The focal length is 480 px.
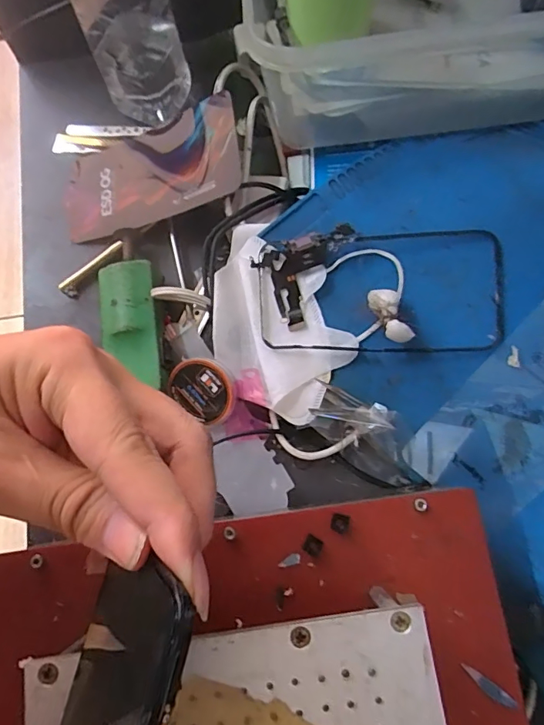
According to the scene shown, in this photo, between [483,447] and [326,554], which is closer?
[326,554]

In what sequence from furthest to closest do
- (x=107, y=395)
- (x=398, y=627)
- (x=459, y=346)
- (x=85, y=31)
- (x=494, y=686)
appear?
(x=85, y=31) → (x=459, y=346) → (x=494, y=686) → (x=398, y=627) → (x=107, y=395)

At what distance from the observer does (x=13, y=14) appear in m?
0.380

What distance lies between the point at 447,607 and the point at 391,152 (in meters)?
0.274

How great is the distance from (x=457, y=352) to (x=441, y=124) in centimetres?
15.1

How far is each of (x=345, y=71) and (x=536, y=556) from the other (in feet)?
1.056

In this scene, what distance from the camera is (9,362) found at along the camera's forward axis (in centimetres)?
16.6

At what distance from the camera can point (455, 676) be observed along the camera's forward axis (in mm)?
233

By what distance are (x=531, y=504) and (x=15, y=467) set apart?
28.3cm

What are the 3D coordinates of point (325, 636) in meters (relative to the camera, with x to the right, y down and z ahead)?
(0.021, 0.109, 0.192)

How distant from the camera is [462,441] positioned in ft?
1.013

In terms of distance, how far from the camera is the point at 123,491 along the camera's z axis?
0.149m

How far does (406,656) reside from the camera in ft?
0.619

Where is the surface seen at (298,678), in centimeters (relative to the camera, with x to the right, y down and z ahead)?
(1.0, 12.3, 18.8)

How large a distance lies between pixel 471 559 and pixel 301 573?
0.283 ft

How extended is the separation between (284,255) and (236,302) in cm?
4.5

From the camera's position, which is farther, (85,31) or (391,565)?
(85,31)

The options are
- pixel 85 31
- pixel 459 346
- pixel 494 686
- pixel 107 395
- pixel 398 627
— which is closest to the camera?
pixel 107 395

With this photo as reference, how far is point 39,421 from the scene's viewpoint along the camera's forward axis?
168 millimetres

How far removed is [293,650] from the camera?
191 millimetres

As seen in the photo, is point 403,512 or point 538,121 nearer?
point 403,512

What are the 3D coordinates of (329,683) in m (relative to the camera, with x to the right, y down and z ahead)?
(0.022, 0.124, 0.187)

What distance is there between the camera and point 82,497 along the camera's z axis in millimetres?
161
